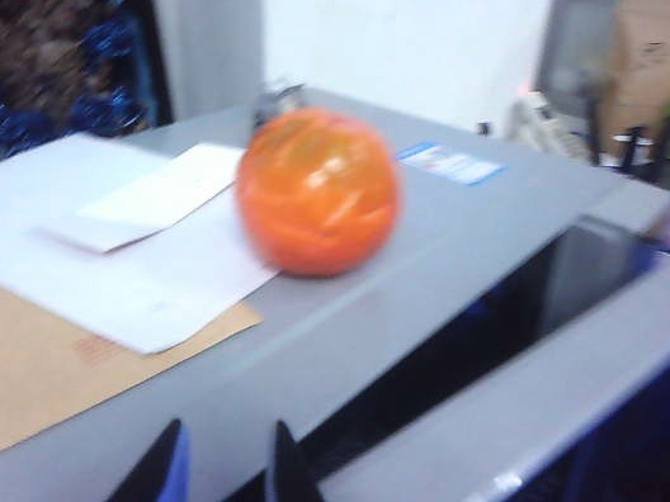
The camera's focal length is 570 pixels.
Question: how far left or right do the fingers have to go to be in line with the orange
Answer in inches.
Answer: Right by 0.8 in.

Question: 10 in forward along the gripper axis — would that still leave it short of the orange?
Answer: No.

